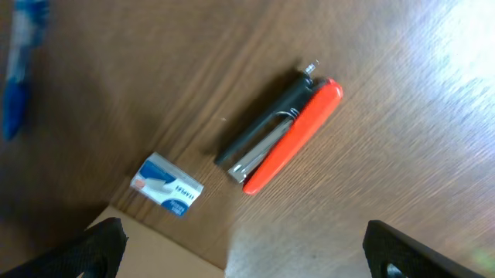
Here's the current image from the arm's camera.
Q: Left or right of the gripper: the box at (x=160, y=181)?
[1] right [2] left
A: [2]
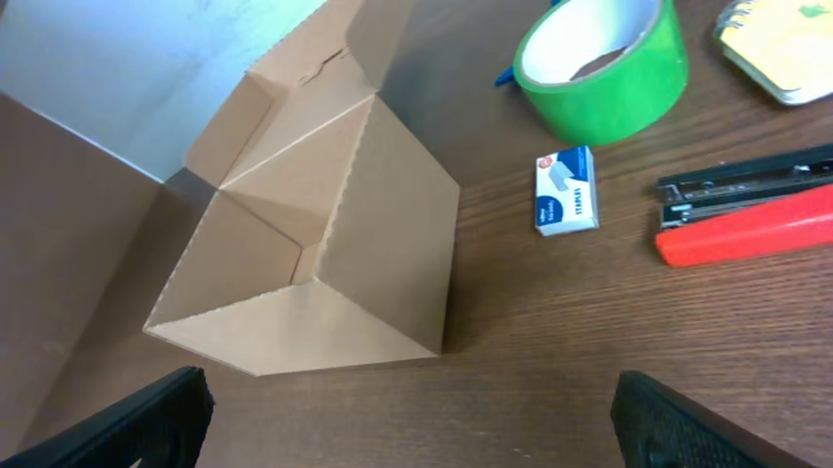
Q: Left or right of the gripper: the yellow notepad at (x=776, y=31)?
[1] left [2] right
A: [2]
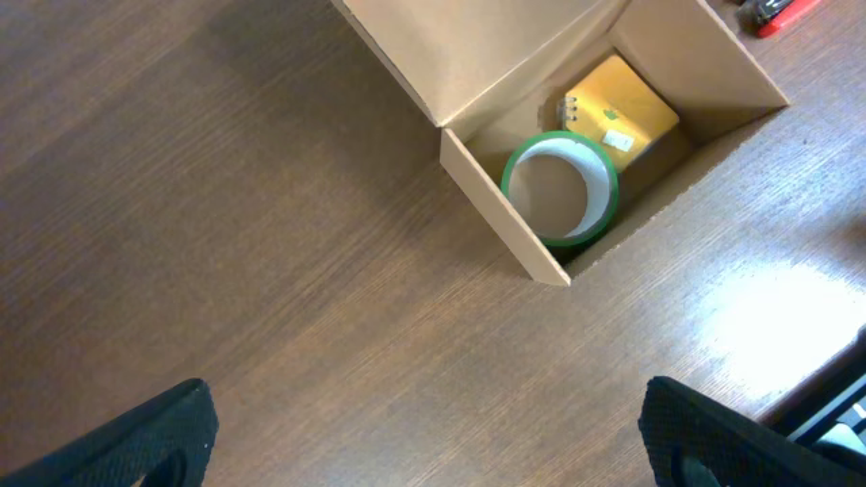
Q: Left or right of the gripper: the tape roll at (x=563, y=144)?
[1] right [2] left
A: [1]
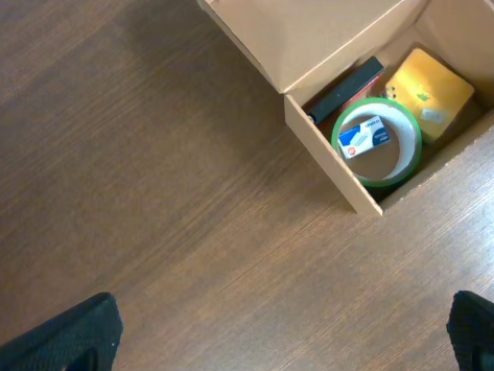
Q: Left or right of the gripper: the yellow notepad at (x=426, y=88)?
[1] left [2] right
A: [2]
